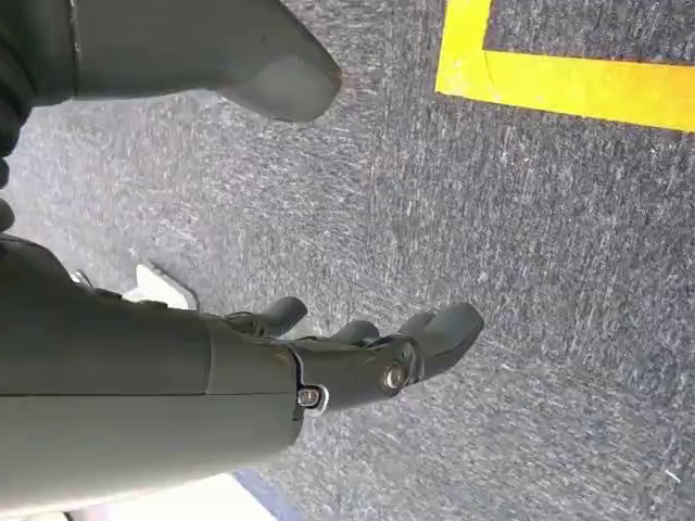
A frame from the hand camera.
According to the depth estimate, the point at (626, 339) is 61.5 centimetres from the camera.
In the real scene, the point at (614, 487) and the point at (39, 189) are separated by 233.4 centimetres, point to point.
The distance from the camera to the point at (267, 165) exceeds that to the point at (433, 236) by 23.6 centimetres.
